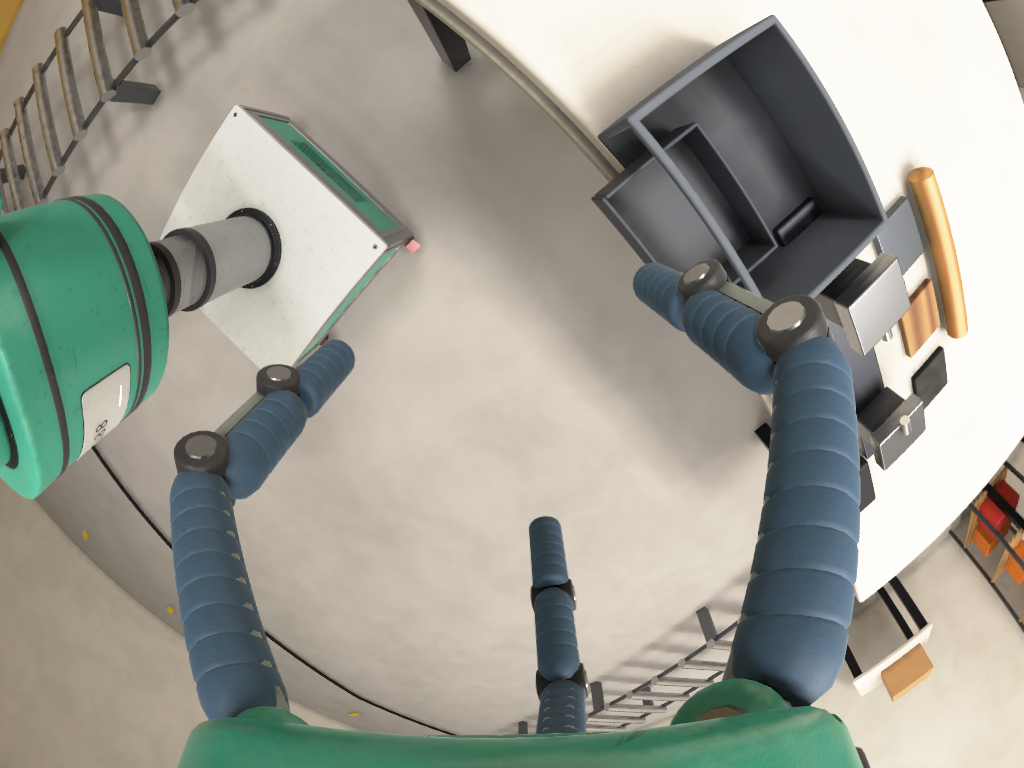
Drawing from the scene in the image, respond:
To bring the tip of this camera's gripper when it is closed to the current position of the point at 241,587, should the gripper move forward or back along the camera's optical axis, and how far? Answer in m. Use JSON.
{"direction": "back", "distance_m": 0.108}

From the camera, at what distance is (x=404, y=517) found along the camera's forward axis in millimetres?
1589

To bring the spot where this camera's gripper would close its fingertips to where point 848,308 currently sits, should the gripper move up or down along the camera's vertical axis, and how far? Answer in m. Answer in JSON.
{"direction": "up", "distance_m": 0.079}

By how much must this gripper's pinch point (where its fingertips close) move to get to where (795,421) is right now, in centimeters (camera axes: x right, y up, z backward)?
(4.4, 0.1, 11.3)

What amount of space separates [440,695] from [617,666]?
1.326m

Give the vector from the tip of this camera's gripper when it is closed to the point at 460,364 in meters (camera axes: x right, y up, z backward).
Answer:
(-0.161, 0.068, -1.128)

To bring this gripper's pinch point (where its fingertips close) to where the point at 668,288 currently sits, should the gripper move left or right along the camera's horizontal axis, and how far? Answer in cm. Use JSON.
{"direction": "right", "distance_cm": 4.7}

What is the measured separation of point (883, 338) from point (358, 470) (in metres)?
1.570

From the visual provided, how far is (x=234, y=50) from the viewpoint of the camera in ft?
2.641

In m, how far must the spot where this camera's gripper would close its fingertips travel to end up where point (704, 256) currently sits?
0.312

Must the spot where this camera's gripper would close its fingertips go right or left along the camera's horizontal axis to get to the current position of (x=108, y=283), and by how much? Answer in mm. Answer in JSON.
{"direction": "left", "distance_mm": 458}

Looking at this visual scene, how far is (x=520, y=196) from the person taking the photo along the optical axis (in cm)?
107.1

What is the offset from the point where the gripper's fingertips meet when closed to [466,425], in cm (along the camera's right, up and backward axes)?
(-15.3, -13.3, -122.6)

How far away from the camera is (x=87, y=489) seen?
1.668 m

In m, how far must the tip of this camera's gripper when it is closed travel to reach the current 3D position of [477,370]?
1.143

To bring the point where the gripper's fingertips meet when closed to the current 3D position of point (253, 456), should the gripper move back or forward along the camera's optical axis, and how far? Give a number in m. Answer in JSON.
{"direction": "back", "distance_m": 0.079}

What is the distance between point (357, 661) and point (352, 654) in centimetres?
10.7

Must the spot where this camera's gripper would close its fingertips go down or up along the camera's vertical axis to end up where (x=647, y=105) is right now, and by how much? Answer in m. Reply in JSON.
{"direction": "up", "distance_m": 0.204}

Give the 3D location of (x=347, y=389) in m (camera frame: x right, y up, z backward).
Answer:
(-0.557, -0.019, -1.333)

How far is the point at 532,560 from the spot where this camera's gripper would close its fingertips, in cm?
7.4
